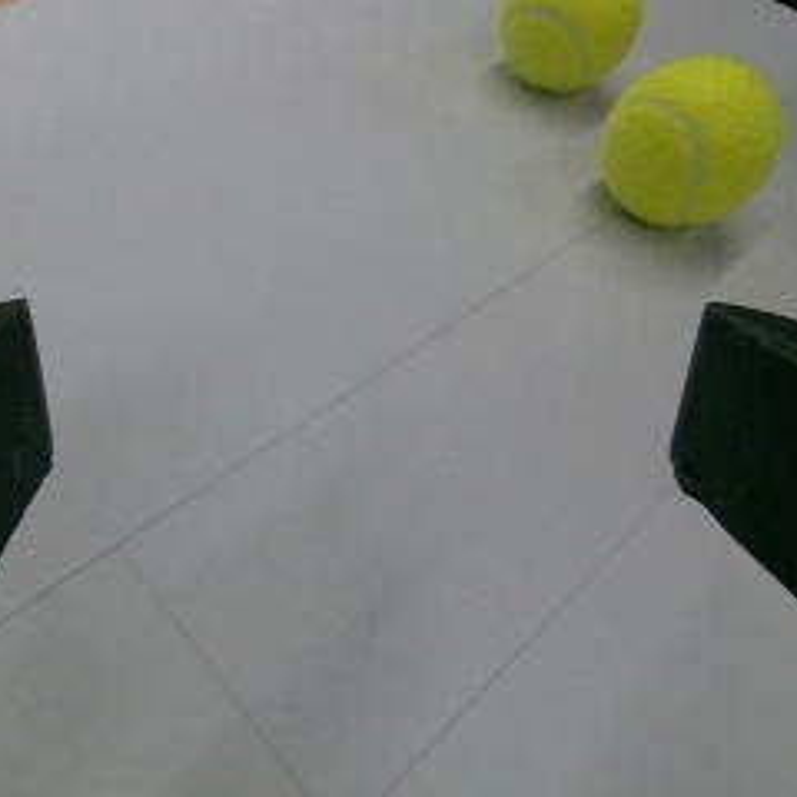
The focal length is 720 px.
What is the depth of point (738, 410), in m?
0.083
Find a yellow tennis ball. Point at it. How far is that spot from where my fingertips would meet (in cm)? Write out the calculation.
Where the fingertips would meet: at (346, 367), depth ≈ 10.8 cm
Yellow tennis ball: at (566, 38), depth ≈ 33.6 cm
Forward = object depth - fingertip depth = 33.6 - 10.8 = 22.8 cm
Right of the fingertips ≈ 11.3 cm
Down from the fingertips ≈ -16.5 cm
Straight-line distance = sqrt(forward^2 + right^2 + down^2) = sqrt(22.8^2 + 11.3^2 + (-16.5)^2) = 30.3 cm
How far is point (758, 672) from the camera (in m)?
0.194
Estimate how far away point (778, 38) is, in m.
0.451
